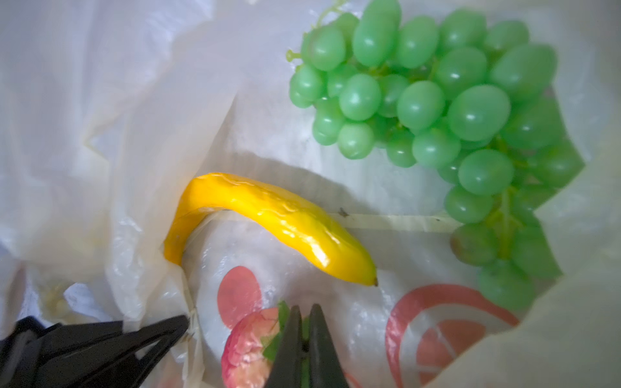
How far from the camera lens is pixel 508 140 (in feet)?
0.278

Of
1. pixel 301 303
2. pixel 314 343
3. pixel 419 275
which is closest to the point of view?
pixel 314 343

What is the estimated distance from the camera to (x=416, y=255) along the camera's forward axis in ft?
0.396

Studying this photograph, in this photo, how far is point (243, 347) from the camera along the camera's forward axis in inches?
4.32

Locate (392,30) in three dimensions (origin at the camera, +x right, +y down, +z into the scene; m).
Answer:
(0.035, -0.060, 0.086)

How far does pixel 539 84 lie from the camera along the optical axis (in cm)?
7.4

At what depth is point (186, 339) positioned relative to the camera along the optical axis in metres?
0.181

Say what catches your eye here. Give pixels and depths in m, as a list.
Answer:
- berry (248, 350): 0.108 m
- yellow banana (269, 222): 0.134 m

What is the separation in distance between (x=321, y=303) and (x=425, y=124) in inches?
4.45

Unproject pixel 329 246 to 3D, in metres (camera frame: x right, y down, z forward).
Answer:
(0.012, 0.027, 0.118)

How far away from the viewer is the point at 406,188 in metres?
0.128

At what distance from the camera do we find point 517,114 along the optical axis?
0.080 meters

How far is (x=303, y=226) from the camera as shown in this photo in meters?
0.124

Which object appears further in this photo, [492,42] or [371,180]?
[371,180]

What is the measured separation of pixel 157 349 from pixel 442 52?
0.251 metres

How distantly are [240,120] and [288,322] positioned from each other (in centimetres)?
16.1
